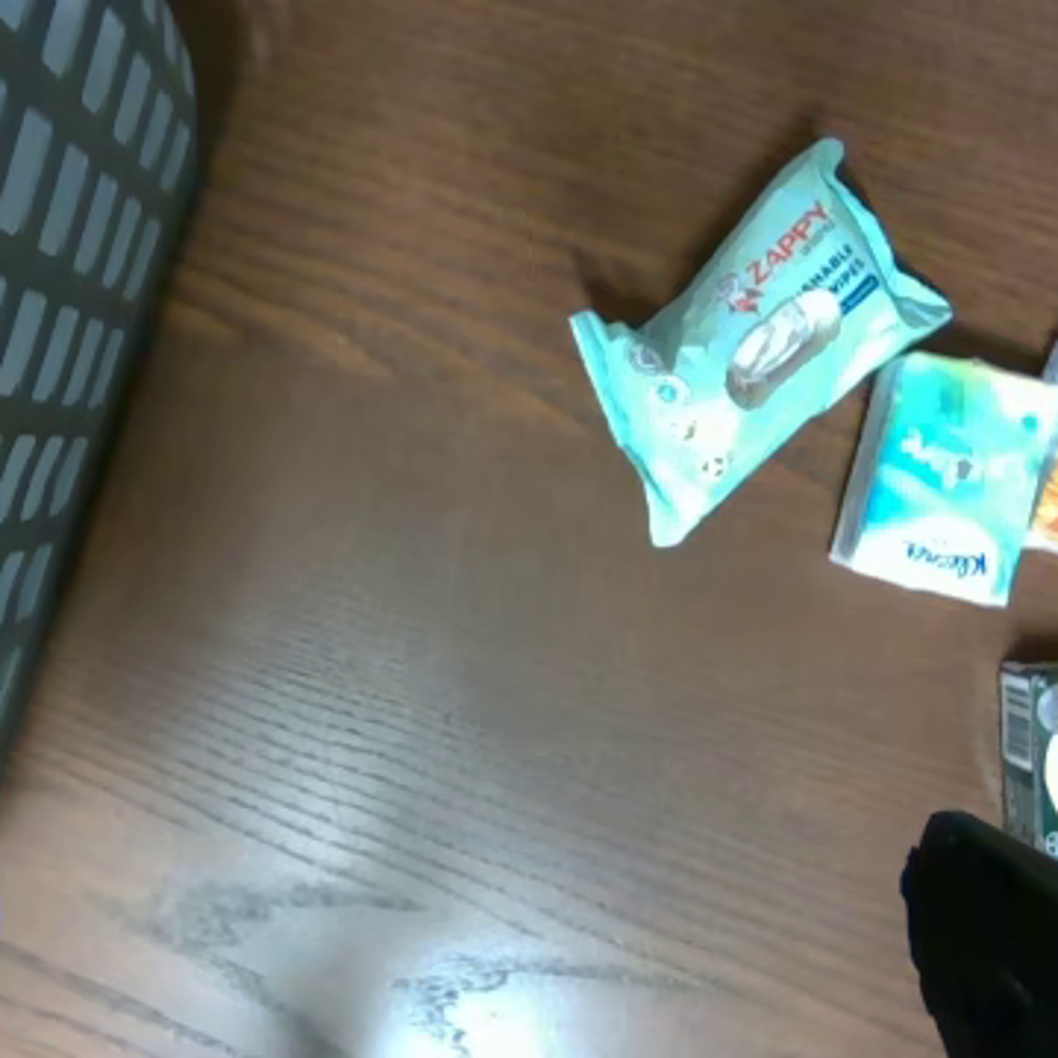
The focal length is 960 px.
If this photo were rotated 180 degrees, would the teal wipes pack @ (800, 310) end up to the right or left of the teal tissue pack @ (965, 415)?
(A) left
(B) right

B

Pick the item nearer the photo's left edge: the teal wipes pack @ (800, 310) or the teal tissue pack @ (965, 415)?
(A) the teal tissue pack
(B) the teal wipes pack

B

